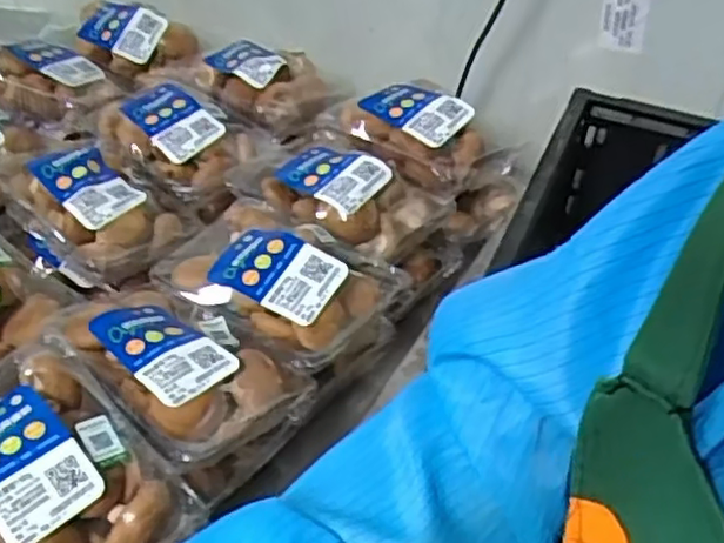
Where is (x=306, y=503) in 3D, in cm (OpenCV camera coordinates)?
(-2.3, 9.6, 32.9)

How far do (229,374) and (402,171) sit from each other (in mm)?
321

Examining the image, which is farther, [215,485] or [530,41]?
[530,41]

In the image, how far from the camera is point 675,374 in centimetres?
23.7

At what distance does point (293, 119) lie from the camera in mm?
865

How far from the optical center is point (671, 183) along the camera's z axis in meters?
0.287

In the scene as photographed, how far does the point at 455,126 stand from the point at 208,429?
42.0 cm

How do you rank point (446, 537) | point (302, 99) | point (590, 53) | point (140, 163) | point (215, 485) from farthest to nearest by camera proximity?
1. point (590, 53)
2. point (302, 99)
3. point (140, 163)
4. point (215, 485)
5. point (446, 537)

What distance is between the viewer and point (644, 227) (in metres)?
0.289

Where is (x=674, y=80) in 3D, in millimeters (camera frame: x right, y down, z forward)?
(314, -193, 828)

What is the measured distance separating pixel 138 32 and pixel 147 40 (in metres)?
0.014

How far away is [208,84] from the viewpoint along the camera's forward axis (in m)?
0.886

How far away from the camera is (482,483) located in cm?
33.1

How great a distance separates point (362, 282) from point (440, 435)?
1.008 ft

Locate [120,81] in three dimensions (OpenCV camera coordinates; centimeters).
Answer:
(-29.3, -23.0, 95.4)

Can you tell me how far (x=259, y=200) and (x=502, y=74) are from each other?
15.22 inches

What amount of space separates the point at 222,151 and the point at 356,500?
20.74 inches

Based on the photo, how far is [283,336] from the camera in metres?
0.586

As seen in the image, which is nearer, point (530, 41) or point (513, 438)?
point (513, 438)

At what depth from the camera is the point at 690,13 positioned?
0.827m

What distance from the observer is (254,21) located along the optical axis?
1294 millimetres

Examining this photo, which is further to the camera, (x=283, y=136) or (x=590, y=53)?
(x=590, y=53)

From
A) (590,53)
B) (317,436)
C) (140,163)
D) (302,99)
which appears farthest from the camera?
(590,53)
